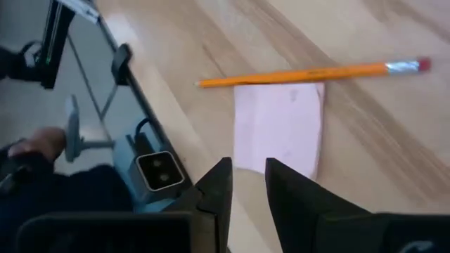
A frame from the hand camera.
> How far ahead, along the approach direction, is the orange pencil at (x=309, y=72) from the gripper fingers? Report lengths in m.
About 0.073 m
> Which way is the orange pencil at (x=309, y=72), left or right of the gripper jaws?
Right
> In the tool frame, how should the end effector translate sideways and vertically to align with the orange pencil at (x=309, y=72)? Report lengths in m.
Right by 0.050 m, up by 0.035 m
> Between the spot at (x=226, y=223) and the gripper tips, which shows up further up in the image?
The gripper tips
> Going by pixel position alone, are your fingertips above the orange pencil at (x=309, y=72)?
No
